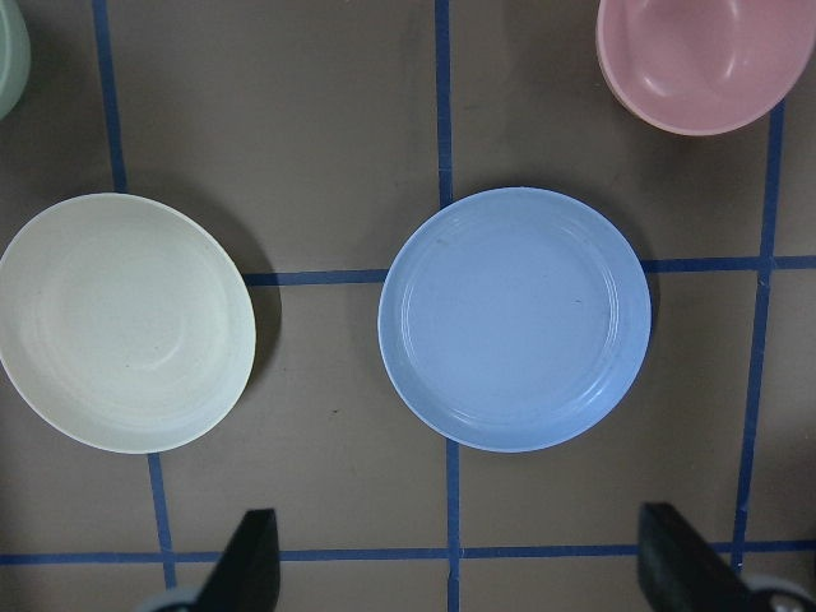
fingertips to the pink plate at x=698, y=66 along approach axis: 27.9cm
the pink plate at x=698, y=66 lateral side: right
